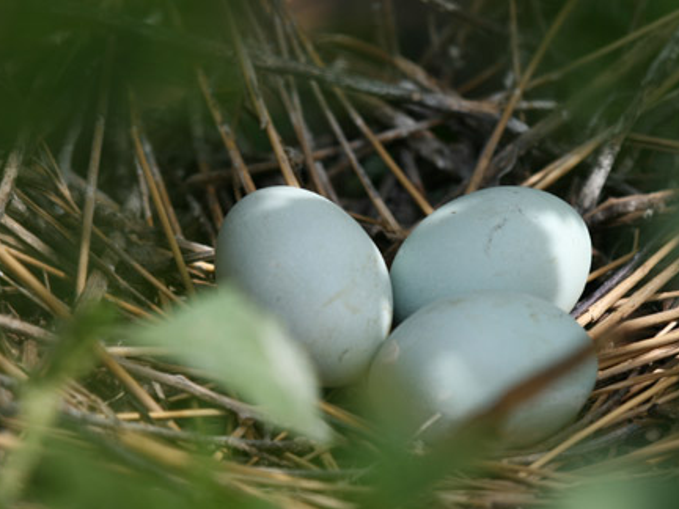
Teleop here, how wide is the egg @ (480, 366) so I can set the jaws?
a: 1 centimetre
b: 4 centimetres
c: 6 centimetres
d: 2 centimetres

d

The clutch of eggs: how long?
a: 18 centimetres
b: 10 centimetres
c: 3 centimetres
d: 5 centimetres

d

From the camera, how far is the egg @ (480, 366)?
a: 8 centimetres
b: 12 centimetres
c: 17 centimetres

c

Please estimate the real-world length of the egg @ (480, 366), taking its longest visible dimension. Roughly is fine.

3 centimetres.

